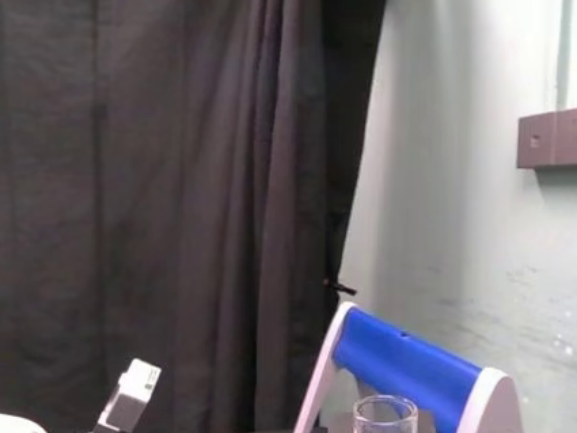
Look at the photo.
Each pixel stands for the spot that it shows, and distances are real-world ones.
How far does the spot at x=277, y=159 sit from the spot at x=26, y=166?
61 centimeters.
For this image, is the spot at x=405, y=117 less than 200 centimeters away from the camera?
Yes.
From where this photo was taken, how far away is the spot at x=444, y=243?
112 centimeters.
